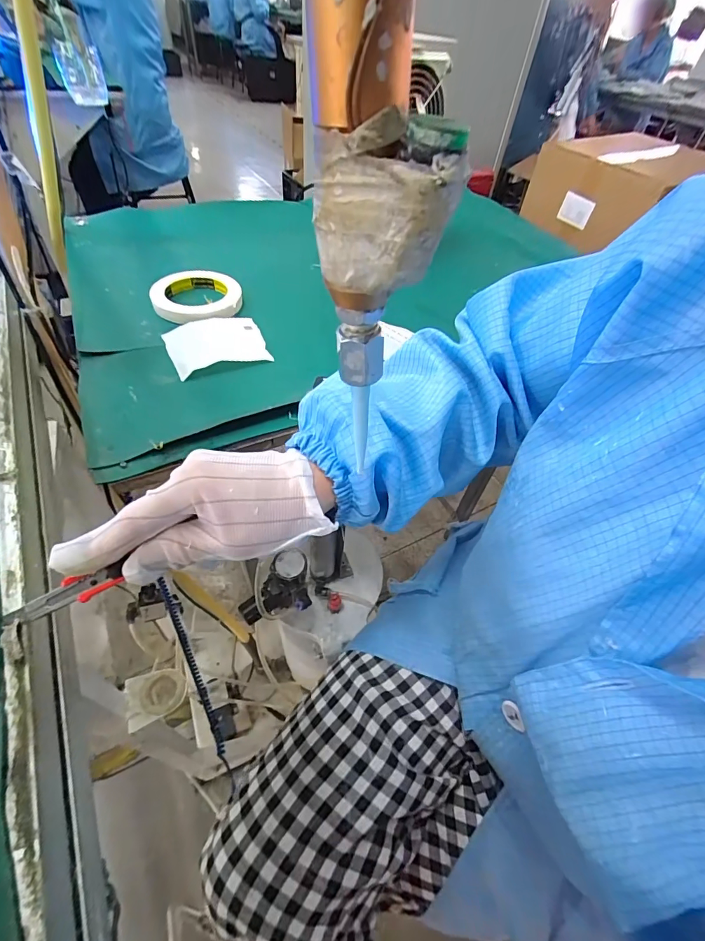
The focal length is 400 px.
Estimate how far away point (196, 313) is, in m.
0.510
